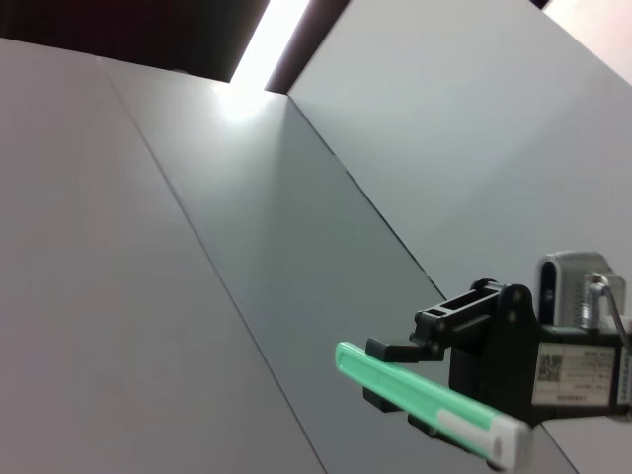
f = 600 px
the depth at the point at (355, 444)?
Roughly 64.3 centimetres.

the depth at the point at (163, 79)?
Roughly 98.2 centimetres.

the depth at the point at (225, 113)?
Roughly 101.7 centimetres.

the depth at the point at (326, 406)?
Roughly 66.0 centimetres.

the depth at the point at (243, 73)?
Roughly 249.5 centimetres.

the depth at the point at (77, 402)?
Roughly 51.3 centimetres.

